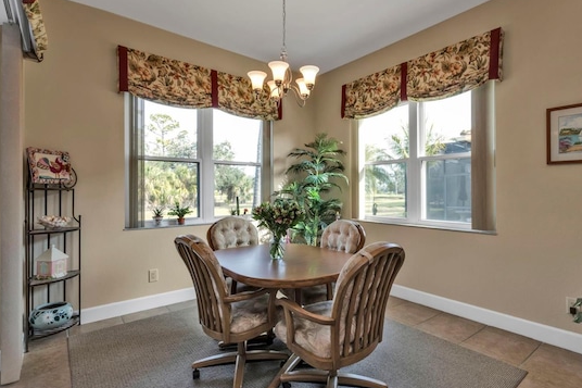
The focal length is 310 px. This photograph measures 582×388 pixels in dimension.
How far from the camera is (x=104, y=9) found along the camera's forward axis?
308 cm

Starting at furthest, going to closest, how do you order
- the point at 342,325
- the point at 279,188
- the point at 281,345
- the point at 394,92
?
1. the point at 279,188
2. the point at 394,92
3. the point at 281,345
4. the point at 342,325

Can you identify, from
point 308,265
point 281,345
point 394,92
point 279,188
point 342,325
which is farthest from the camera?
point 279,188

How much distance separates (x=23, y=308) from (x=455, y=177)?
4.01 meters

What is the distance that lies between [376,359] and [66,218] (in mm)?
2855

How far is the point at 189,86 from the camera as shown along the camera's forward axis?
3.57m

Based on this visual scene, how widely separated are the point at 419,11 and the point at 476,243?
2369 millimetres

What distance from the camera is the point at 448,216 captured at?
328 centimetres

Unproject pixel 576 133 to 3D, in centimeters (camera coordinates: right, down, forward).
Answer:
(224, -48, 231)

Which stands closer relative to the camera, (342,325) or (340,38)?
(342,325)

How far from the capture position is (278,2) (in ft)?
9.46

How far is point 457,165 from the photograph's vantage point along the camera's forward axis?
10.4 ft

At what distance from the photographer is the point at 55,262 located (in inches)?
106

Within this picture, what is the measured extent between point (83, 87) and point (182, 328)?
2.47m

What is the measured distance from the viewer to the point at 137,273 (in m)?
3.35

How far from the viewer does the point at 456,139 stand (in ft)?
10.5

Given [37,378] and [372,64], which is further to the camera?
[372,64]

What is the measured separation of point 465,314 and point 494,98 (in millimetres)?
2107

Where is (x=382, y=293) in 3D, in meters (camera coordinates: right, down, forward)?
(0.51, 0.54, 1.69)

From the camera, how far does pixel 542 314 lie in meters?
2.52

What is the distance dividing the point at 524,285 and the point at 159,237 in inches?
142

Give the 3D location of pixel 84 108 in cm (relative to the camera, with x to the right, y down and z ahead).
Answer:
(-198, -83, 304)

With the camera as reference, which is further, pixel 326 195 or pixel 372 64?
pixel 326 195
